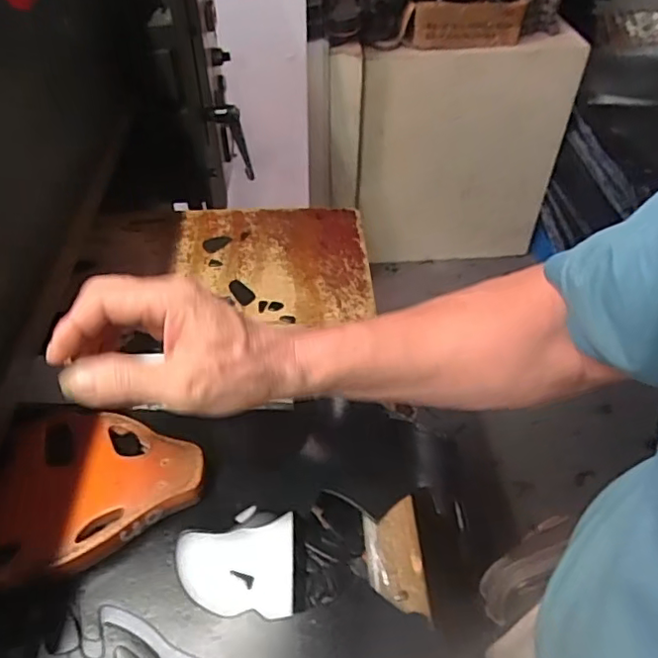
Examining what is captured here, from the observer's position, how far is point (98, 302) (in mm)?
310

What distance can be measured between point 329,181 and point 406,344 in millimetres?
1404

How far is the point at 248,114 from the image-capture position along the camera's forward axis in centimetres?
145.6

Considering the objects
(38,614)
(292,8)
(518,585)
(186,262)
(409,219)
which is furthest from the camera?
(409,219)

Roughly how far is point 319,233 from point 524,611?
1.326 ft

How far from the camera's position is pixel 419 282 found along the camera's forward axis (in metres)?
1.91

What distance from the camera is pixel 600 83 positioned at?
167.1cm

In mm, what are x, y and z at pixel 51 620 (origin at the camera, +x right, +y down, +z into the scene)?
(-166, 173, 343)

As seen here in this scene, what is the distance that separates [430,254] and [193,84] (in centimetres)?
132.6

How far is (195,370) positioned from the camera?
1.007ft

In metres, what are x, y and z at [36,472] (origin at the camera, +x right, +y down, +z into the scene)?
(-0.204, 0.098, 0.392)

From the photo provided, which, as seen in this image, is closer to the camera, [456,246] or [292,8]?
[292,8]

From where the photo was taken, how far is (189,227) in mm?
651

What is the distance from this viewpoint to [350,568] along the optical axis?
0.40 metres

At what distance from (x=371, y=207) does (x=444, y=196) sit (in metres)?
0.23

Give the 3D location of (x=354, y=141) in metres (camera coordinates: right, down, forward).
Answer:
(0.070, -0.543, 1.631)

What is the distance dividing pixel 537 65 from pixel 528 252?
62.7 cm

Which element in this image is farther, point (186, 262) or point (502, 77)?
point (502, 77)

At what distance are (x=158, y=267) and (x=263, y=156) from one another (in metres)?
1.02

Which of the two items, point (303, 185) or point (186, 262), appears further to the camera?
point (303, 185)

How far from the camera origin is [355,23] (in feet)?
4.48

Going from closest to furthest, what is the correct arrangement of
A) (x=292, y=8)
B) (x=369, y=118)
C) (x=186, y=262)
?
(x=186, y=262), (x=292, y=8), (x=369, y=118)

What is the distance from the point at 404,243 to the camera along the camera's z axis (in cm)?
190.5
